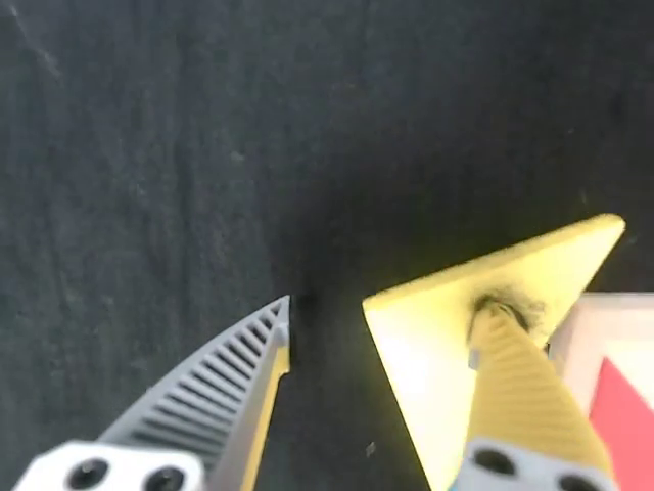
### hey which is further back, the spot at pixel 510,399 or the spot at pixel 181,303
The spot at pixel 181,303

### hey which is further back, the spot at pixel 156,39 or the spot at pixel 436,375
The spot at pixel 436,375

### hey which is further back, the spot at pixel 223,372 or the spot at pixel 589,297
The spot at pixel 589,297

